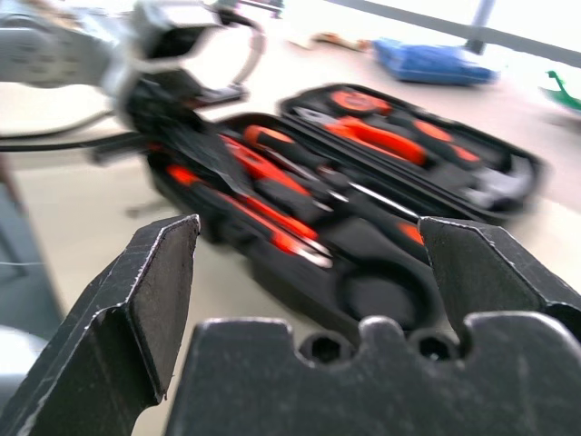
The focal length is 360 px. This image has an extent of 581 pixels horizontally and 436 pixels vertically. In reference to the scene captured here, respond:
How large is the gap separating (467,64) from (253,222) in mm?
498

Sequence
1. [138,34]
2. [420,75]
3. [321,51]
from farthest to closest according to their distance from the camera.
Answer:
[321,51]
[420,75]
[138,34]

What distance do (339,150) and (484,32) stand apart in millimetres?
717

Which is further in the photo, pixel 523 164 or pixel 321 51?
pixel 321 51

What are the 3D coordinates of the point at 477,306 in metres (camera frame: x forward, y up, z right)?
(0.075, -0.019, 0.040)

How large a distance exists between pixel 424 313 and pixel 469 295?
0.128 meters

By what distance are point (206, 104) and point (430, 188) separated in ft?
0.589

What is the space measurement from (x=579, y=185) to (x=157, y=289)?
17.83 inches

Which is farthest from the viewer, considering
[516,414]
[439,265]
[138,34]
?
[138,34]

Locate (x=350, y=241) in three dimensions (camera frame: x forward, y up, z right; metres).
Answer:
(0.233, -0.016, 0.043)

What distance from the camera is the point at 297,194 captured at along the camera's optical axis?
10.35 inches

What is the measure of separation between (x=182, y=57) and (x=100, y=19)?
0.263ft

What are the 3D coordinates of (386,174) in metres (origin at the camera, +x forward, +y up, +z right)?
(0.282, 0.033, 0.080)

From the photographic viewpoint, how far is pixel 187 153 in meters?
0.249

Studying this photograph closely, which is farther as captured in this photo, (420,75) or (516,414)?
(420,75)

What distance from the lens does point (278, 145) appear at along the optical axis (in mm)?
313

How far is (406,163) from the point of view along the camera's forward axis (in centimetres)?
29.5

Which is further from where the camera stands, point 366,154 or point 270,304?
point 366,154

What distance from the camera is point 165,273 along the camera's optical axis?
7.5cm

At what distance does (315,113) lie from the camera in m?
0.372

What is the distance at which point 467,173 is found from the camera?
313mm

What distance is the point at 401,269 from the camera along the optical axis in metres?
0.217

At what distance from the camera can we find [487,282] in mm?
71
